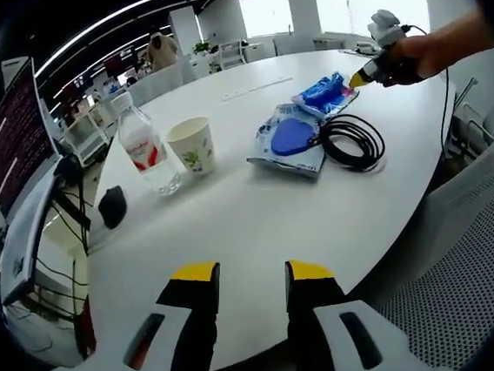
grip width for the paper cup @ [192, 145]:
2.4 in
